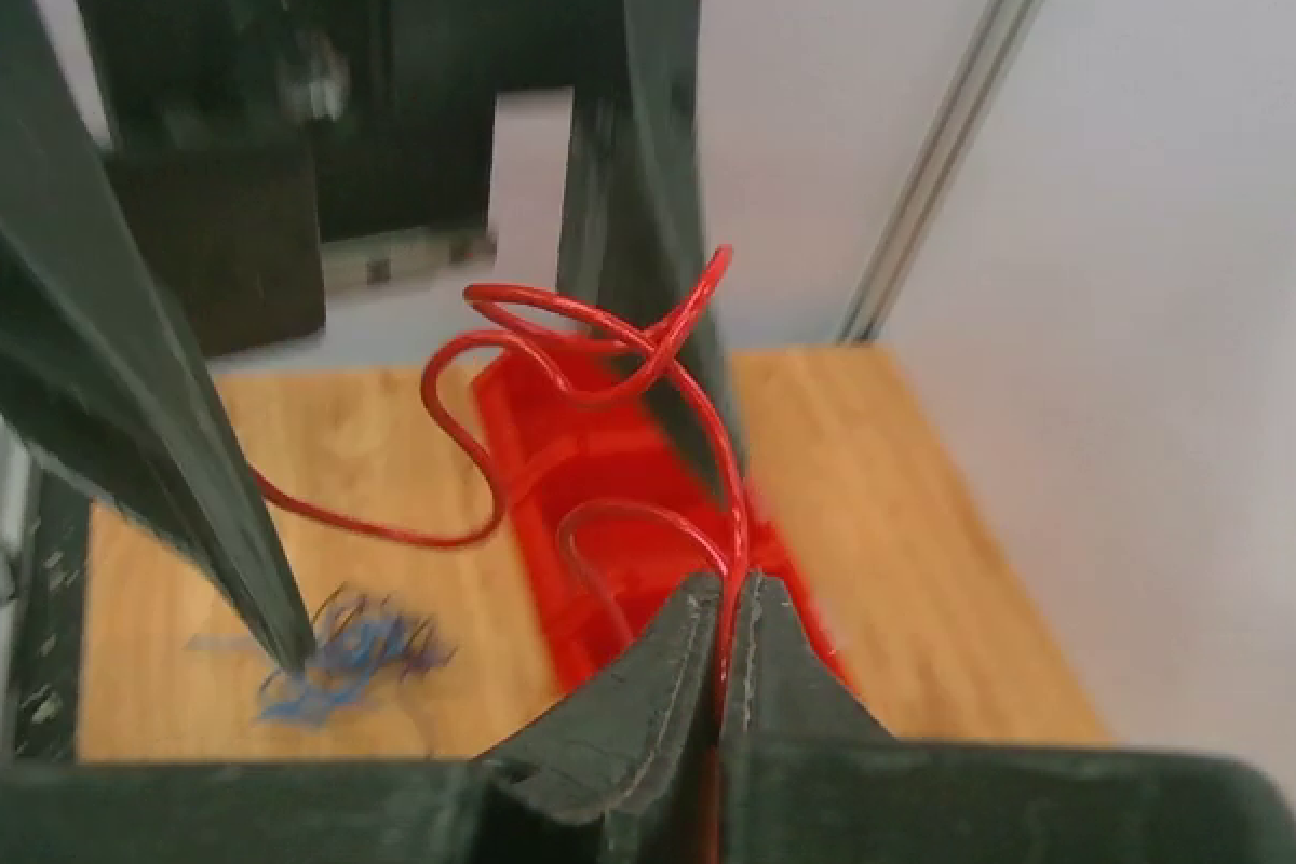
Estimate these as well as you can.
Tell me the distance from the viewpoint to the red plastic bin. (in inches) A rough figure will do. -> 27 inches
